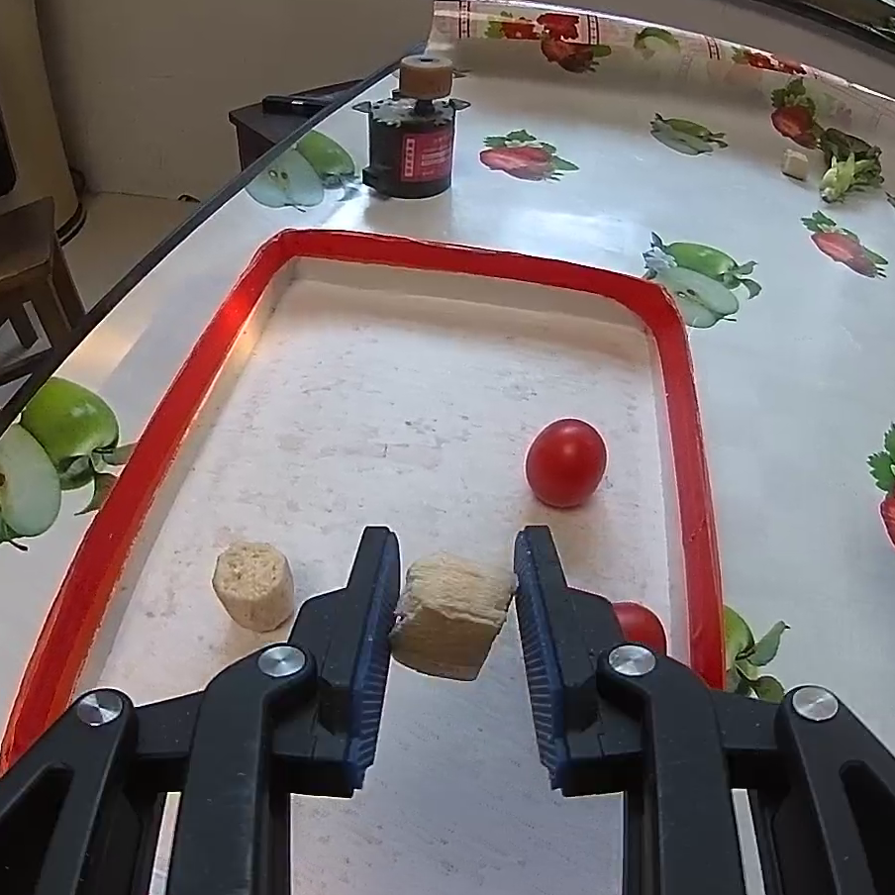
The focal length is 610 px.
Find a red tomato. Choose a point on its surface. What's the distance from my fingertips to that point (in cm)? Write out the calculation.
Where the fingertips would meet: pixel (452, 546), depth ~ 13.1 cm
Red tomato: pixel (563, 463), depth ~ 21.7 cm
Forward = object depth - fingertip depth = 21.7 - 13.1 = 8.6 cm
Right of the fingertips ~ 4.0 cm
Down from the fingertips ~ -0.7 cm
Distance = sqrt(forward**2 + right**2 + down**2) = sqrt(8.6**2 + 4.0**2 + (-0.7)**2) = 9.5 cm
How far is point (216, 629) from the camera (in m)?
0.186
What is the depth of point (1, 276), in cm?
77.2
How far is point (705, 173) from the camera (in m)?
0.466
